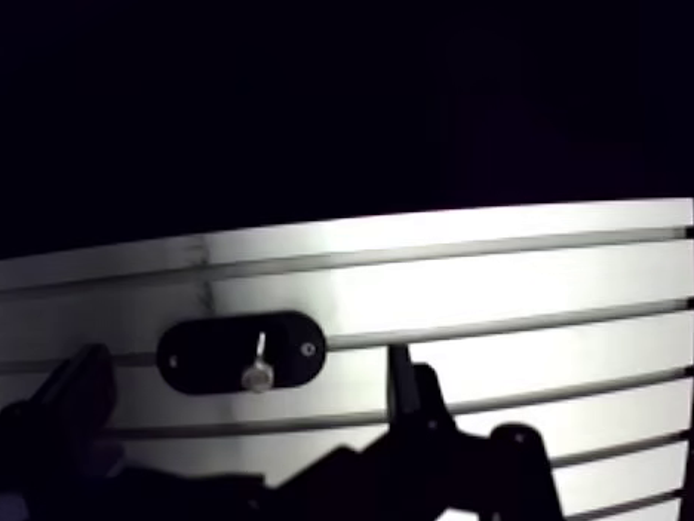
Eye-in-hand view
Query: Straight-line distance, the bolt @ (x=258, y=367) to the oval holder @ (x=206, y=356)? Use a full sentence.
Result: The direct distance between the bolt and the oval holder works out to 2.0 inches.
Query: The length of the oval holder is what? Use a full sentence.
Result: Measured end to end, the oval holder is approximately 4.2 inches.
